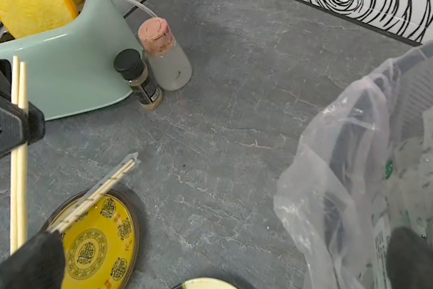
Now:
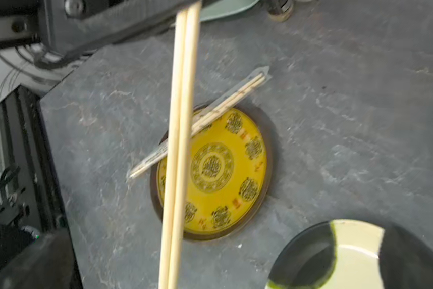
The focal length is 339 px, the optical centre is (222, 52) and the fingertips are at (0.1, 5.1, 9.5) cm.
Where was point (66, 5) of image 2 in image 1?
out of view
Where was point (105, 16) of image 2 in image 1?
out of view
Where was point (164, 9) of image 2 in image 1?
[0, 151]
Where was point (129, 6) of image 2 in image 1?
out of view
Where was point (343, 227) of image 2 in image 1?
[193, 285]
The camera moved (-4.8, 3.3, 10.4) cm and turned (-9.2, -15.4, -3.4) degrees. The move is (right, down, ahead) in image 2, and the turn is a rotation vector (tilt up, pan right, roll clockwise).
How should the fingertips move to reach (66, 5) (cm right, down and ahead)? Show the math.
Match in image 1: out of view, so can't triangulate
Depth ≈ 13.8 cm
Right of the camera = (x − centre x) × depth ÷ focal length = (66 − 222) × 13.8 ÷ 339 = -6.4 cm
Down from the camera = (y − centre y) × depth ÷ focal length = (5 − 52) × 13.8 ÷ 339 = -1.9 cm
Offset = (right, down, depth) − fingertips = (-6.4, -1.9, 13.8) − (0.1, 5.1, 9.5) = (-6.5, -7.0, 4.3) cm
Between the fingers? no
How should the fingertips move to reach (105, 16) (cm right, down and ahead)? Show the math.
Match in image 1: out of view, so can't triangulate
Depth ≈ 13.3 cm
Right of the camera = (x − centre x) × depth ÷ focal length = (105 − 222) × 13.3 ÷ 339 = -4.6 cm
Down from the camera = (y − centre y) × depth ÷ focal length = (16 − 52) × 13.3 ÷ 339 = -1.4 cm
Offset = (right, down, depth) − fingertips = (-4.6, -1.4, 13.3) − (0.1, 5.1, 9.5) = (-4.7, -6.5, 3.8) cm
Between the fingers? no
